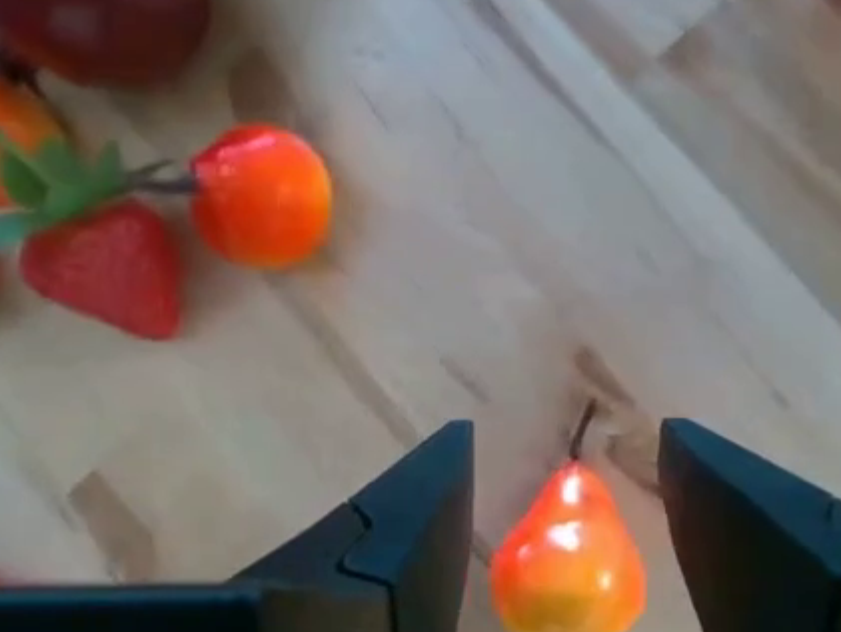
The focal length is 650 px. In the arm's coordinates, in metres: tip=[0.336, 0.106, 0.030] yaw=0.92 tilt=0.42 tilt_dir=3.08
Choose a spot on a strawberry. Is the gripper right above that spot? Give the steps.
Strawberry: at (102, 267)
Where the gripper would land: (602, 412)
Error right in the picture ≈ -0.106 m
Error up in the picture ≈ 0.031 m
Picture right, in the arm's axes = (cos(yaw), sin(yaw)) = (cos(0.92), sin(0.92)) = (0.606, 0.796)
Picture up, in the arm's axes = (-sin(yaw), cos(yaw)) = (-0.796, 0.606)
Move = error right × picture right + error up × picture up = -0.106 × (0.606, 0.796) + 0.031 × (-0.796, 0.606) = (-0.089, -0.066) m
Target = tip + move = (0.336, 0.106) + (-0.089, -0.066) = (0.247, 0.040) m
Length of the move = √((-0.089)² + (-0.066)²) = 0.111 m
Lined up (within 0.02 m)? 0.111 ≥ 0.02, so no
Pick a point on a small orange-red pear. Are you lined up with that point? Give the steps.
Small orange-red pear: at (566, 551)
Where the gripper would land: (602, 412)
Error right in the picture ≈ -0.004 m
Error up in the picture ≈ -0.024 m
Picture right, in the arm's axes = (cos(yaw), sin(yaw)) = (cos(0.92), sin(0.92)) = (0.606, 0.796)
Picture up, in the arm's axes = (-sin(yaw), cos(yaw)) = (-0.796, 0.606)
Move = error right × picture right + error up × picture up = -0.004 × (0.606, 0.796) + (-0.024) × (-0.796, 0.606) = (0.017, -0.018) m
Target = tip + move = (0.336, 0.106) + (0.017, -0.018) = (0.353, 0.088) m
Length of the move = √(0.017² + (-0.018)²) = 0.025 m
Lined up (within 0.02 m)? 0.025 ≥ 0.02, so no
